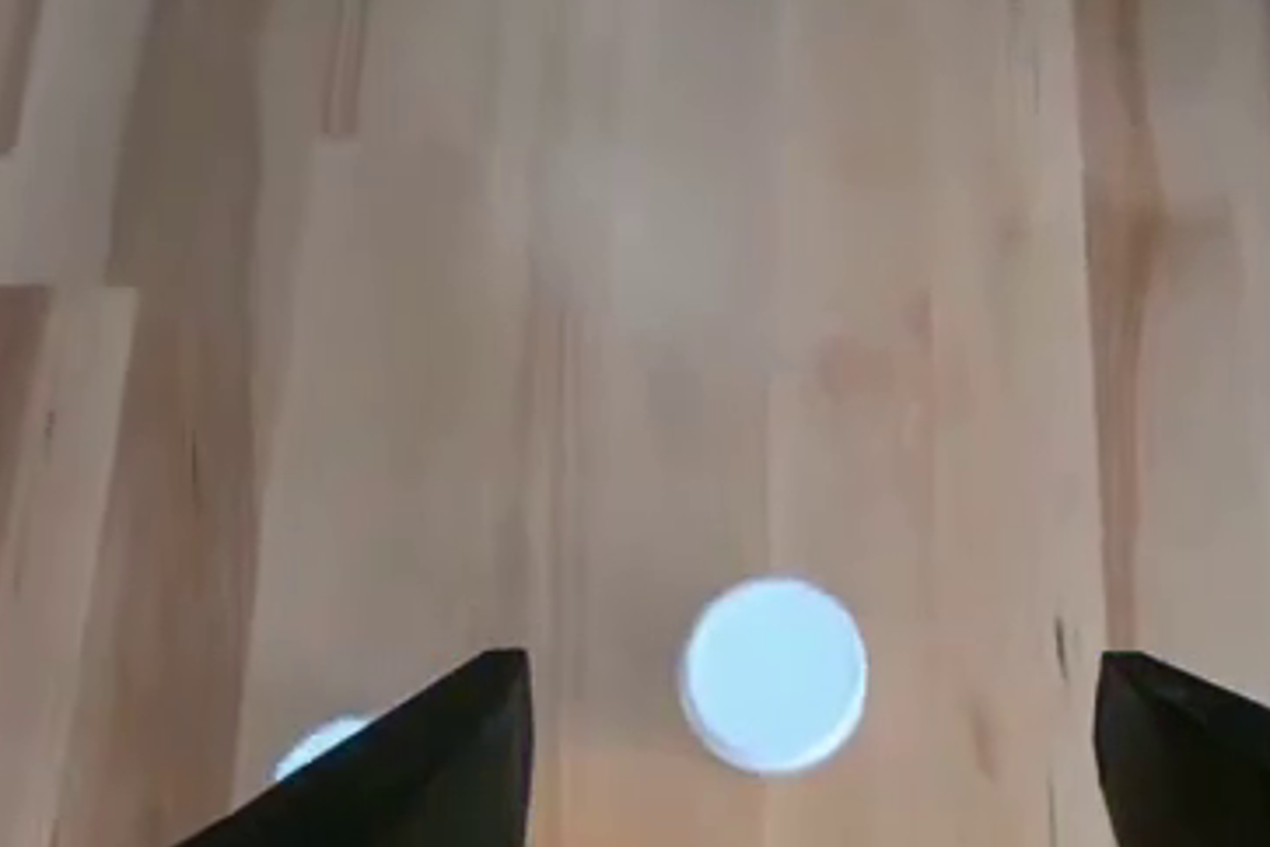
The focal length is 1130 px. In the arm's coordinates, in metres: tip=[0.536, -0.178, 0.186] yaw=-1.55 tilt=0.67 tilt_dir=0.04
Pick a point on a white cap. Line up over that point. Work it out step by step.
White cap: at (778, 652)
Going straight down, the gripper lands at: (787, 776)
Gap right in the image ≈ -0.002 m
Gap up in the image ≈ 0.023 m
Image right, in the arm's axes = (cos(yaw), sin(yaw)) = (cos(-1.55), sin(-1.55)) = (0.021, -1.000)
Image up, in the arm's axes = (-sin(yaw), cos(yaw)) = (1.000, 0.021)
Move = gap right × image right + gap up × image up = -0.002 × (0.021, -1.000) + 0.023 × (1.000, 0.021) = (0.023, 0.002) m
Goal = tip + move = (0.536, -0.178) + (0.023, 0.002) = (0.559, -0.176) m
Distance to move = √(0.023² + 0.002²) = 0.023 m
Lined up already (within 0.02 m)? 0.023 ≥ 0.02, so no
